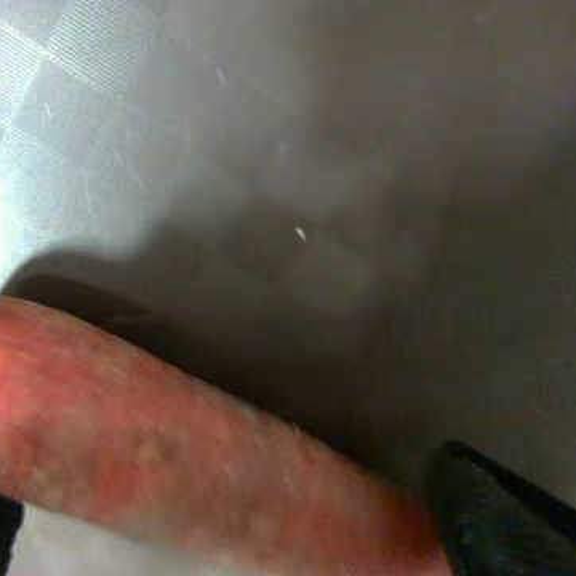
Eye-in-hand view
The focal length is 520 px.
- I need to center on the small orange carrot. Shift left or right?
- Left, as far as I can tell.
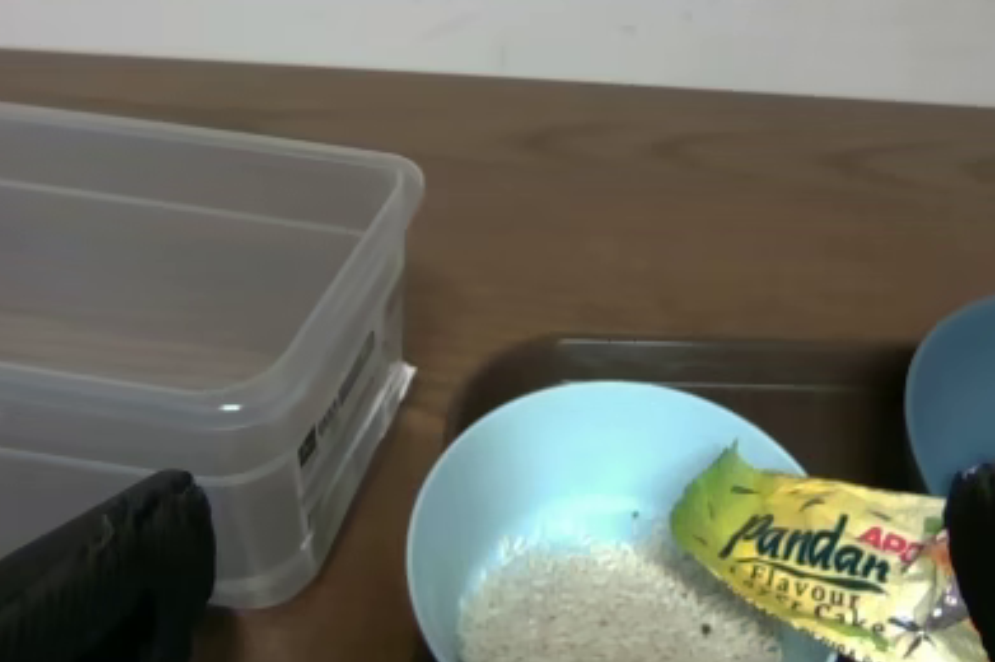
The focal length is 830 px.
- I need to center on the tub at (x=39, y=347). Shift left or right?
- Left, as far as I can tell.
